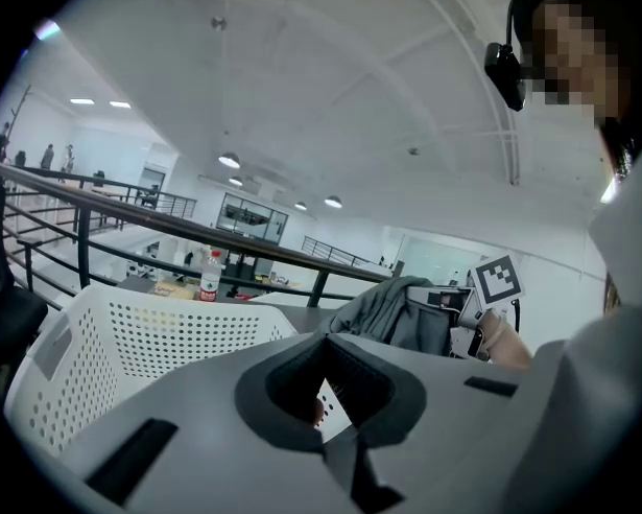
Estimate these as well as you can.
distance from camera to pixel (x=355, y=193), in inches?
Looks like 205.8 in.

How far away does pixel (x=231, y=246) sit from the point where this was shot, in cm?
The camera is 68.4 cm from pixel (x=231, y=246).

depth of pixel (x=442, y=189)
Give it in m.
3.130 m from the camera.

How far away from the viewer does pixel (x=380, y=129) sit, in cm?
Depth: 249.9 cm.

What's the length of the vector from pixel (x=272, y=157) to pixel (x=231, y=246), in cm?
roughly 503.1 cm

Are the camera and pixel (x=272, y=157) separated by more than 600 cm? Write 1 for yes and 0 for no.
0

